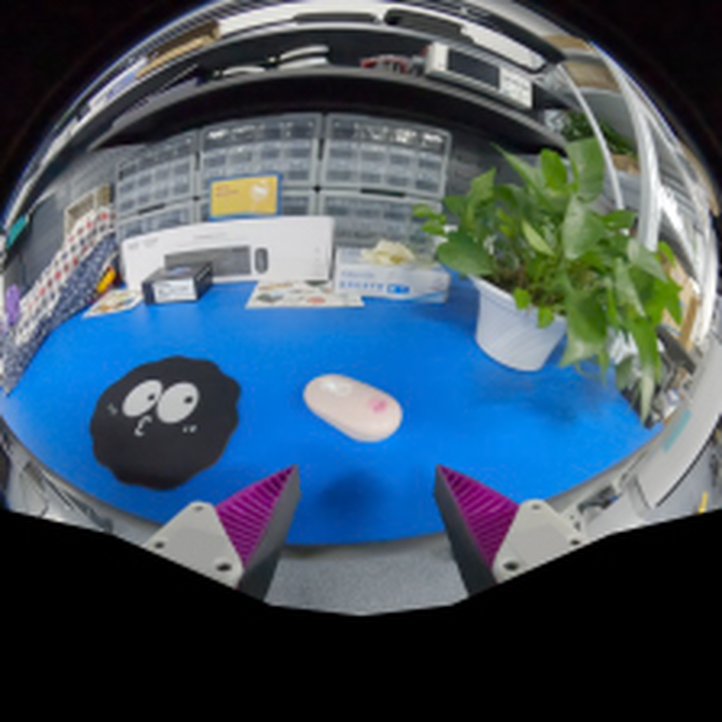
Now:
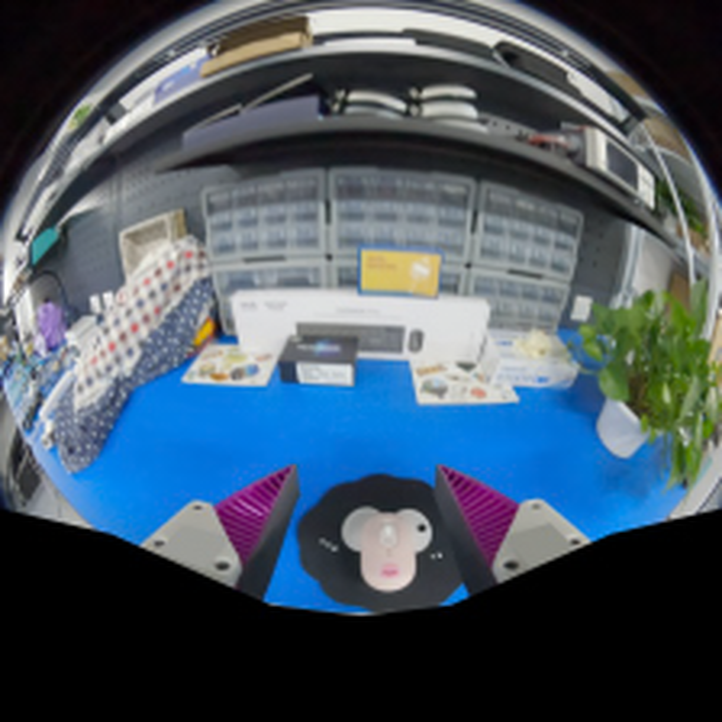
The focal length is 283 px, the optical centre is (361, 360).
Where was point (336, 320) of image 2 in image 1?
[193, 247]
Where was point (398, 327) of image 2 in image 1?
[243, 246]
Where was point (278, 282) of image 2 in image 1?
[159, 225]
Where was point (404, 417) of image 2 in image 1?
[227, 317]
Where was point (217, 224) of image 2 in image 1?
[123, 186]
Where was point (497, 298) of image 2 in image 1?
[353, 219]
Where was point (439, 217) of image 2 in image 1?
[287, 149]
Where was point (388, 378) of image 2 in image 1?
[231, 294]
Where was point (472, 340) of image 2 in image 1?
[318, 255]
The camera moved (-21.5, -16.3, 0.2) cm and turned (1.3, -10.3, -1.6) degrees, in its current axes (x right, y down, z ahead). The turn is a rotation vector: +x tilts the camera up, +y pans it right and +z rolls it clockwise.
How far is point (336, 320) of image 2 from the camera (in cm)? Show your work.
In image 1: (193, 247)
Lens distortion: too large to triangulate
Depth by eye ≈ 56.1 cm
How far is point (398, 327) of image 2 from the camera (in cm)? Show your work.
In image 1: (243, 246)
Lens distortion: too large to triangulate
Depth by eye ≈ 55.9 cm
